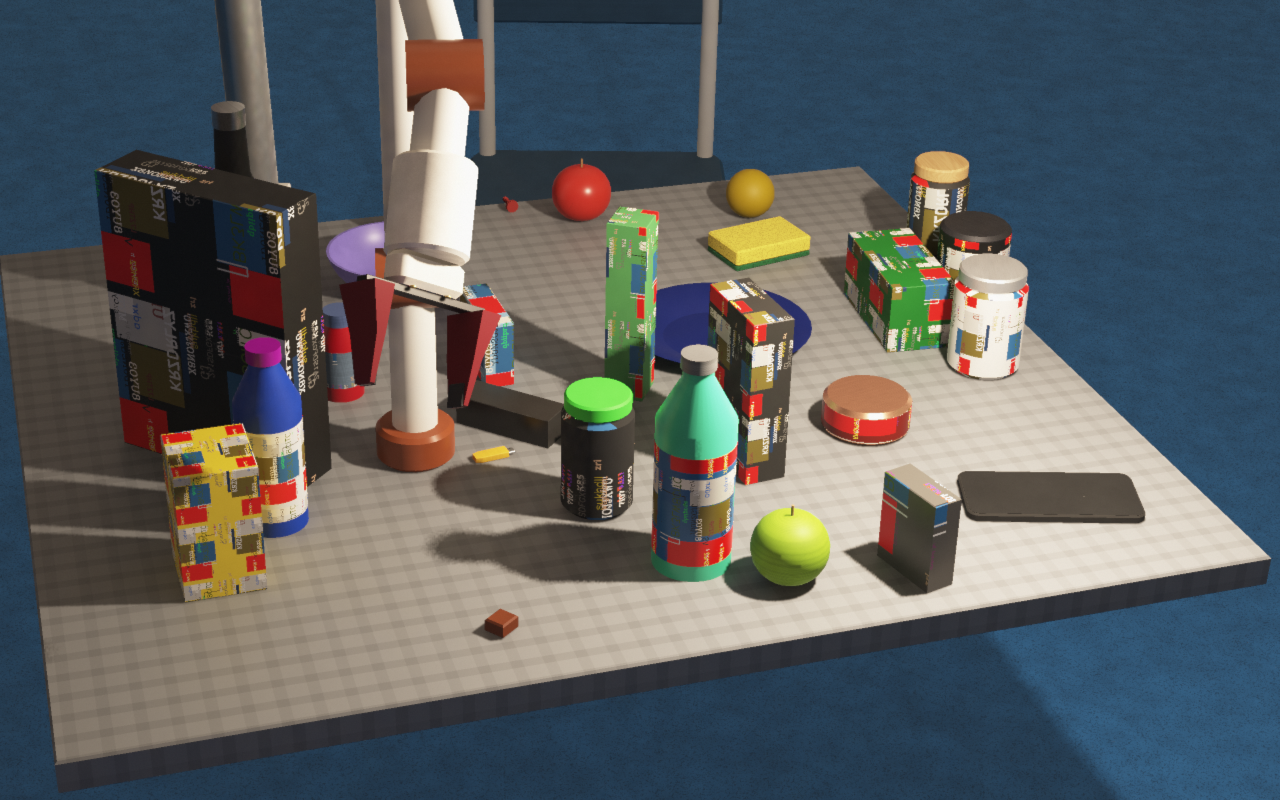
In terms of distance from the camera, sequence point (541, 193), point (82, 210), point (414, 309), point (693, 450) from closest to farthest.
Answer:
point (693, 450) → point (414, 309) → point (541, 193) → point (82, 210)

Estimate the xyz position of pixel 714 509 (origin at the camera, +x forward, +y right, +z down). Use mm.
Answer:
(1726, 62, 91)

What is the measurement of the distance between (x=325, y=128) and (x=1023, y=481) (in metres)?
3.335

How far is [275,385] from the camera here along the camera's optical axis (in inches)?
68.70

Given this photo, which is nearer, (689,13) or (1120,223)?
(689,13)

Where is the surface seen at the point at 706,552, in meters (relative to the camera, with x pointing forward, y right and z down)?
(1.743, 0.056, 0.128)

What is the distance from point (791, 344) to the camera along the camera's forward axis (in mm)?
1843

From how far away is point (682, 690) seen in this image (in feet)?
9.990

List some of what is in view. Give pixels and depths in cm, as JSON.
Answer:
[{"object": "box", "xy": [214, 512], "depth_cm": 168.1}]

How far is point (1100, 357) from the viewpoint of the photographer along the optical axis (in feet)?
13.146

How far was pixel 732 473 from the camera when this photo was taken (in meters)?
1.726

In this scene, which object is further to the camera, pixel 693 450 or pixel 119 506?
pixel 119 506

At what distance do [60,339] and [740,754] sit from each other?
3.997ft

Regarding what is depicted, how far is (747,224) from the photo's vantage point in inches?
92.52

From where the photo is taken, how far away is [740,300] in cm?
186.1

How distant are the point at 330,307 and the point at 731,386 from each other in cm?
40.2

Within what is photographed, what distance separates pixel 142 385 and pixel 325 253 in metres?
0.458

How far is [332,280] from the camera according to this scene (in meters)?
2.254
